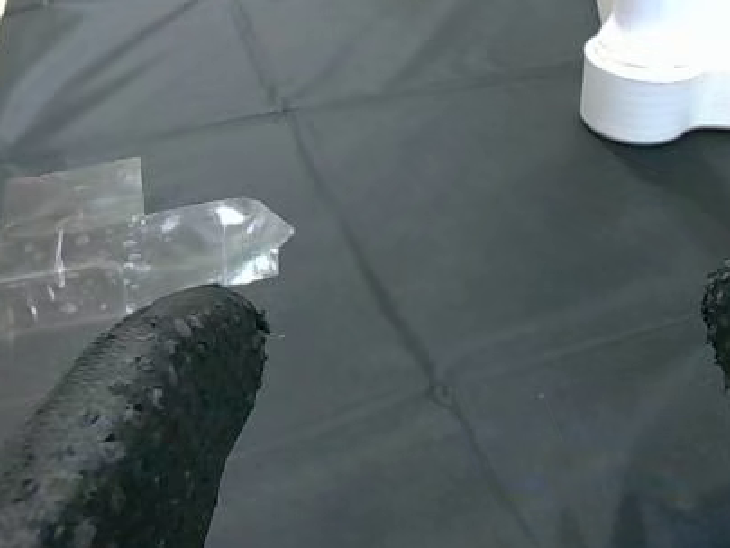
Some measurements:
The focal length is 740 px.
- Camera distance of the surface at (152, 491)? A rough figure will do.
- 3 in.
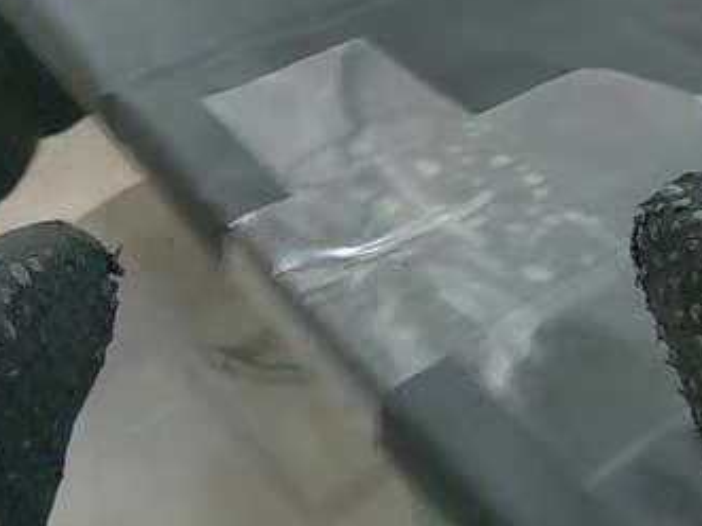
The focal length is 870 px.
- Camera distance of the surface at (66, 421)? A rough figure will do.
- 3 in.
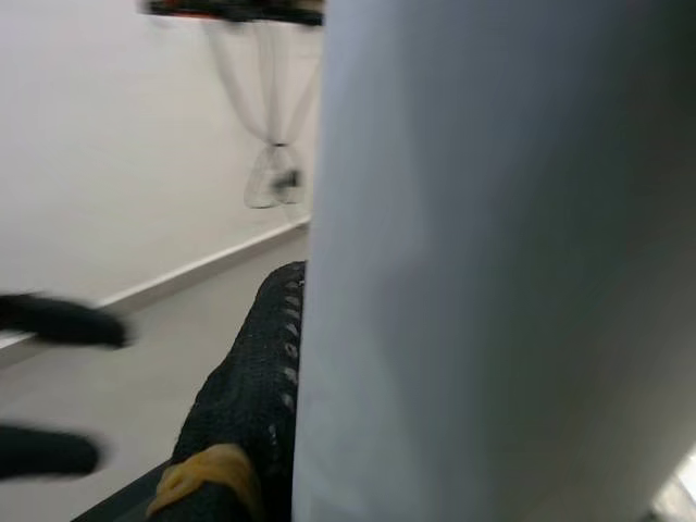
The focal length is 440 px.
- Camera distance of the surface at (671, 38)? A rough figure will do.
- 2 in.
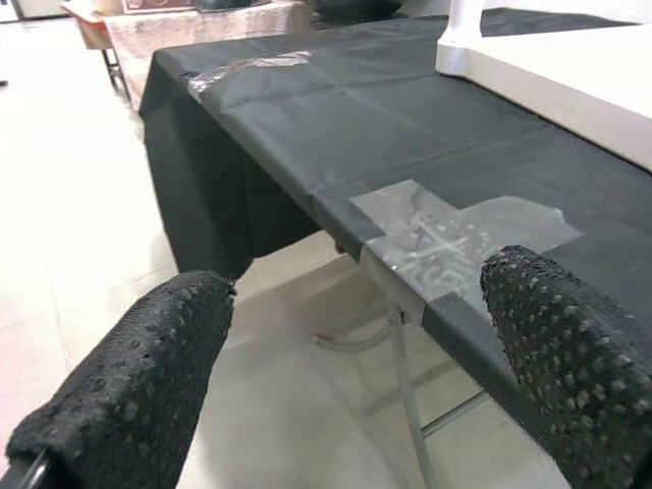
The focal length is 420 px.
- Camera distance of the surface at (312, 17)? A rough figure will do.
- 41 in.
